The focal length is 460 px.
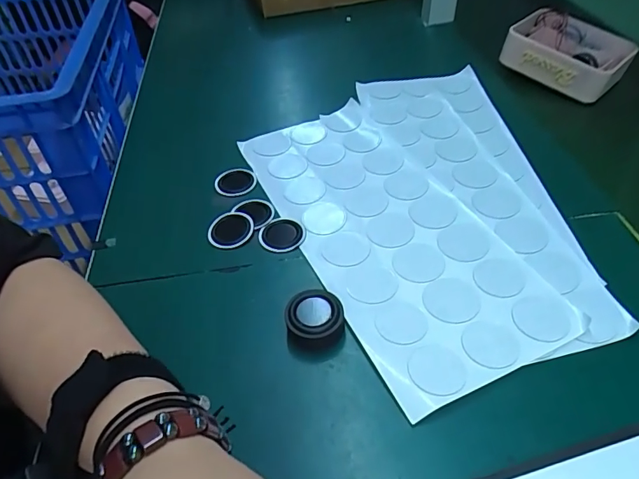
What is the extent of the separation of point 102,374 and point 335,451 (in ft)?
0.443

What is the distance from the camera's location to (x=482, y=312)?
1.015 ft

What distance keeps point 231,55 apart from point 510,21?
48.4 centimetres

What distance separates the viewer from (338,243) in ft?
1.211

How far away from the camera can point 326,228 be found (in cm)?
38.0

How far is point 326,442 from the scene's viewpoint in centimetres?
26.3

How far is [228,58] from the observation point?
2.782 ft

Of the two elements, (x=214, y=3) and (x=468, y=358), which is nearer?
(x=468, y=358)

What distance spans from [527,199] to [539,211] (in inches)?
0.63

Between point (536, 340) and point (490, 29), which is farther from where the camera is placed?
point (490, 29)

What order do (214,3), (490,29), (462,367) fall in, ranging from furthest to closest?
(214,3) > (490,29) > (462,367)

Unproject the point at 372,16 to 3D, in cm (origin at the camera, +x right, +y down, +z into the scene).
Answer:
(7.2, -30.8, 63.1)

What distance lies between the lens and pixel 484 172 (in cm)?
41.2

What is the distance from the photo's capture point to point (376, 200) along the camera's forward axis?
39.7 cm

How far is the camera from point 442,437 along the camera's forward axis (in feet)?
0.846

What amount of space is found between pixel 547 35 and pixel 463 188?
0.235 m

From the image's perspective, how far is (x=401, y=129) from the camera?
1.522 feet

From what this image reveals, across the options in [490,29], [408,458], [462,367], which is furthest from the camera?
[490,29]

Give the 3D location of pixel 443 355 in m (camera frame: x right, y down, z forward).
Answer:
(0.078, 0.073, 0.290)

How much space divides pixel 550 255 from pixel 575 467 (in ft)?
0.495

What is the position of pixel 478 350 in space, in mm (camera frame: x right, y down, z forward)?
(101, 70, 290)

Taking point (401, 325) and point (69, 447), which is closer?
point (69, 447)

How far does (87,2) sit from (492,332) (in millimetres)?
864
